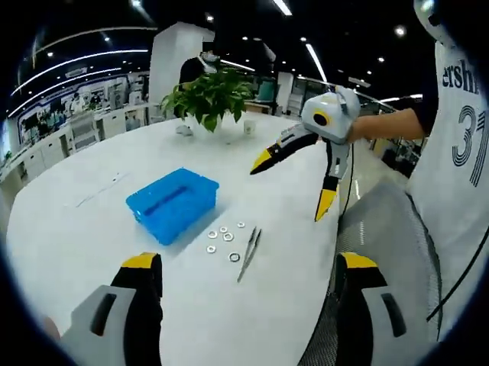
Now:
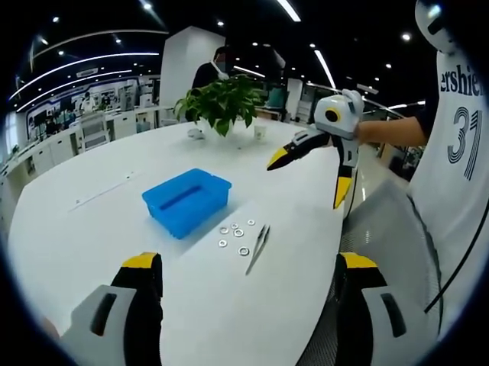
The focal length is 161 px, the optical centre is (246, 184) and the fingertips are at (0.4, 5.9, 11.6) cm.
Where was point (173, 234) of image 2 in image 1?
[159, 240]
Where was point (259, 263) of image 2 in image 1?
[251, 269]
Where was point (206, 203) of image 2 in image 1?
[193, 205]
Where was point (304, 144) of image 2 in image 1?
[289, 145]
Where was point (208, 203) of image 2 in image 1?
[195, 205]
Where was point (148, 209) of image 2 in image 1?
[133, 214]
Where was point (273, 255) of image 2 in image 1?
[265, 260]
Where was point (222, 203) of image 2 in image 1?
[210, 205]
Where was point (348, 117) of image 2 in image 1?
[340, 121]
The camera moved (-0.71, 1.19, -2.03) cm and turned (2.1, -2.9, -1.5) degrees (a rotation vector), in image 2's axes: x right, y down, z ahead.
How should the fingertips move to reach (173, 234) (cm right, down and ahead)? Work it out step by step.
Same point in image 1: (159, 240)
Lens distortion: too large to triangulate
Depth ≈ 25.8 cm
Right of the camera ≈ -13.3 cm
Down from the camera ≈ 9.1 cm
Offset = (right, down, depth) − fingertips = (-13.3, 9.1, 25.8) − (0.4, 5.9, 11.6) = (-13.7, 3.2, 14.2) cm
If I closed now, would that point be between the fingertips? no
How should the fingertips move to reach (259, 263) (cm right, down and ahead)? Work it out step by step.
Same point in image 1: (251, 269)
Lens distortion: too large to triangulate
Depth ≈ 24.6 cm
Right of the camera ≈ 2.1 cm
Down from the camera ≈ 13.3 cm
Offset = (right, down, depth) − fingertips = (2.1, 13.3, 24.6) − (0.4, 5.9, 11.6) = (1.7, 7.4, 13.0) cm
If I closed now, would that point be between the fingertips? no
